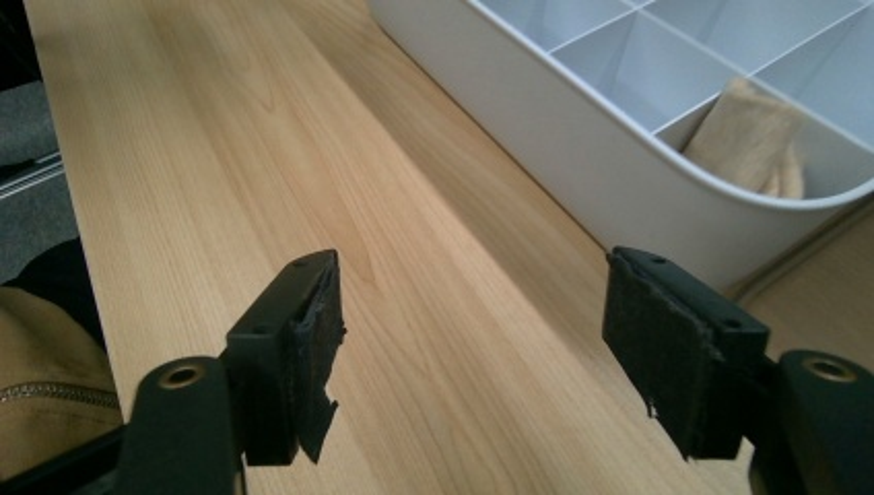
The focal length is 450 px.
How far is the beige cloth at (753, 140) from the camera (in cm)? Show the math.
Physical size ≈ 4.1 cm
Edges: (709, 115), (800, 167)
Size in the image = √((800 - 709)² + (167 - 115)²) = 105 px
Distance from the camera = focal length × physical size / size in the image = 450 × 4.1 / 105 = 17.6 cm
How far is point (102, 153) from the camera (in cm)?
27.5
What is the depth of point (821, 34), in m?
0.193
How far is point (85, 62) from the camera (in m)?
0.324
